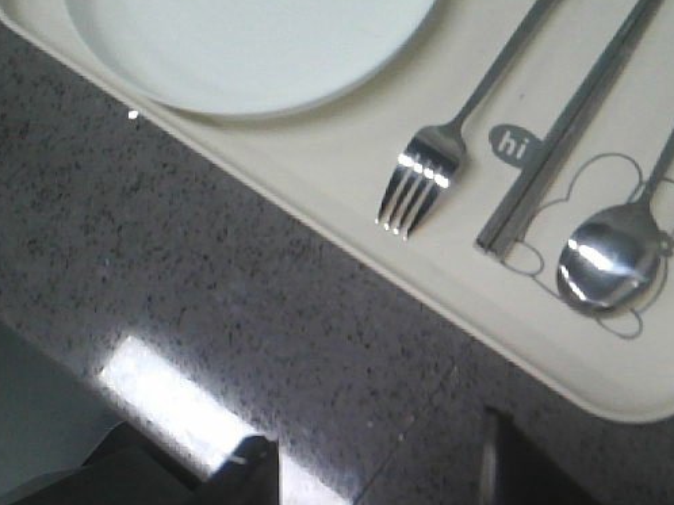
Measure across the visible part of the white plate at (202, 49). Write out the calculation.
True size ≈ 13.9 cm
Edges: (92, 51), (397, 51)
Apparent size = 397 - 92 = 305 px
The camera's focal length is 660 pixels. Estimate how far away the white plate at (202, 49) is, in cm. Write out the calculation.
Distance from the camera = focal length × true size / apparent size = 660 × 13.9 / 305 = 30.1 cm
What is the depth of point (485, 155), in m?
0.29
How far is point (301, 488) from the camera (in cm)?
26.7
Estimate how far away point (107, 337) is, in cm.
28.9
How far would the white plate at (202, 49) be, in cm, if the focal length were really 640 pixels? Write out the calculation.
Distance from the camera = focal length × true size / apparent size = 640 × 13.9 / 305 = 29.2 cm
